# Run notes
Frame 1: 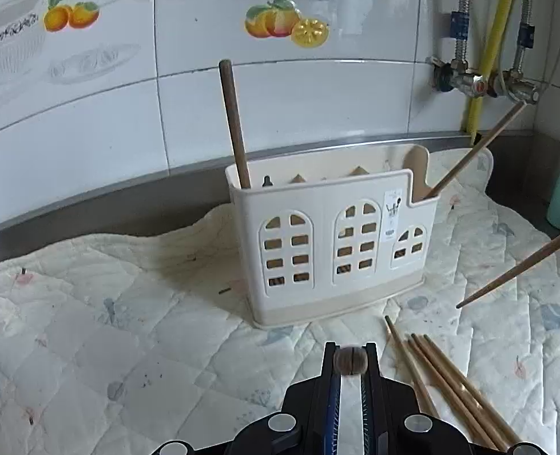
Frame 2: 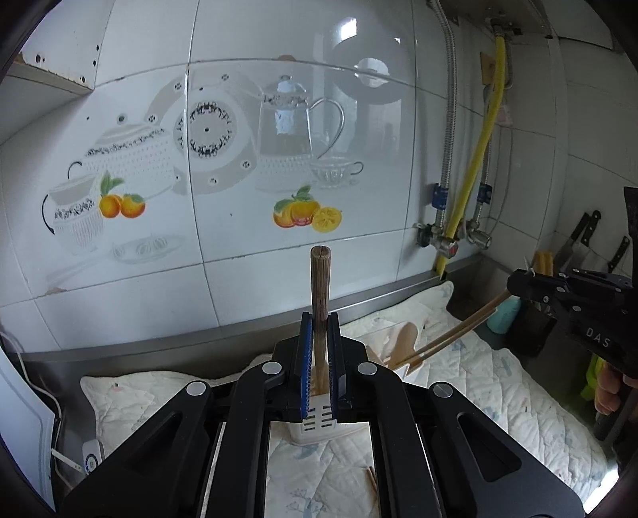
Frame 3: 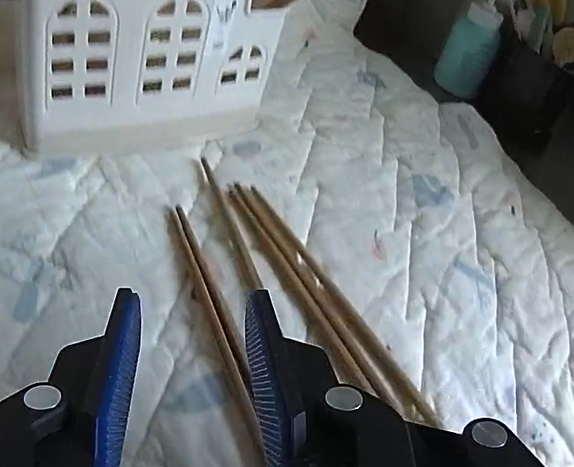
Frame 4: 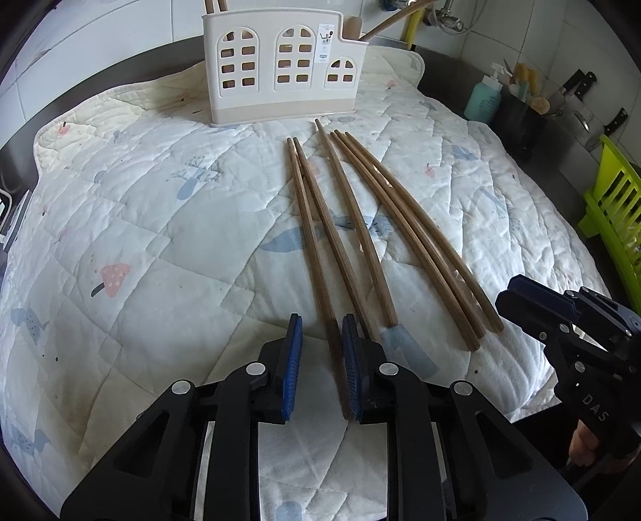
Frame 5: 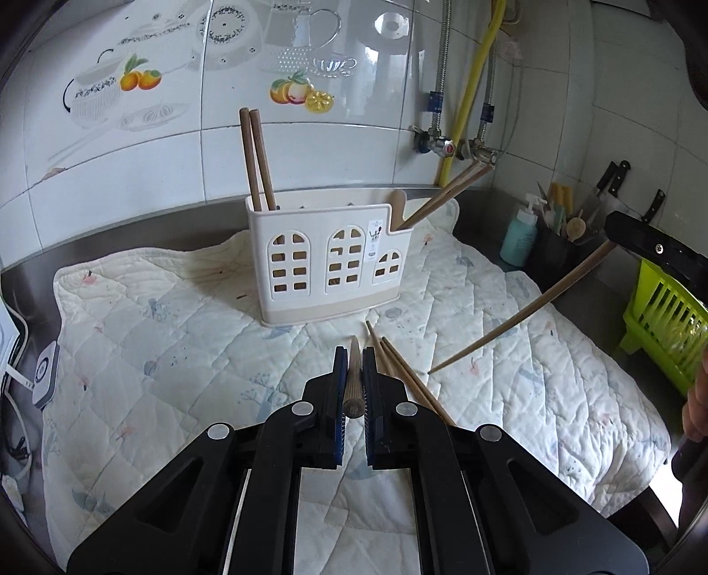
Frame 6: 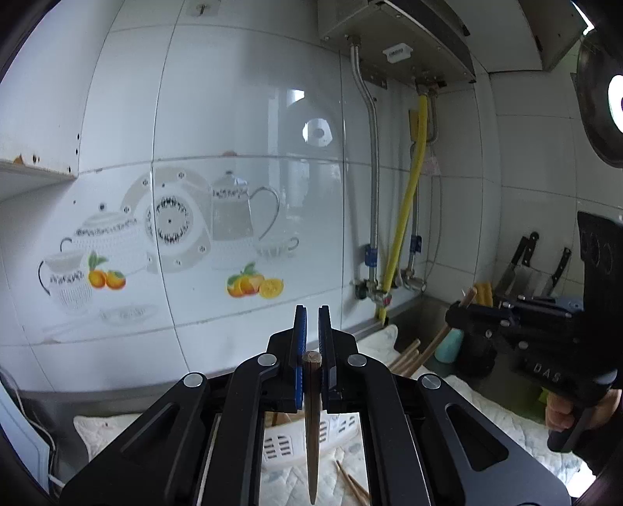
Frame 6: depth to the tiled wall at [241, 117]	0.315 m
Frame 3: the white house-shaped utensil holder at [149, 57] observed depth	0.289 m
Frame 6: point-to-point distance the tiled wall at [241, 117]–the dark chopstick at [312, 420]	0.377 m
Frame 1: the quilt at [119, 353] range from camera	0.306 m
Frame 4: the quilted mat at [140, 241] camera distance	0.144 m
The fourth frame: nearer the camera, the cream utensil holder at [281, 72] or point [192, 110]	the cream utensil holder at [281, 72]
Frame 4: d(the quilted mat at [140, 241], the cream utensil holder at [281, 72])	0.221 m
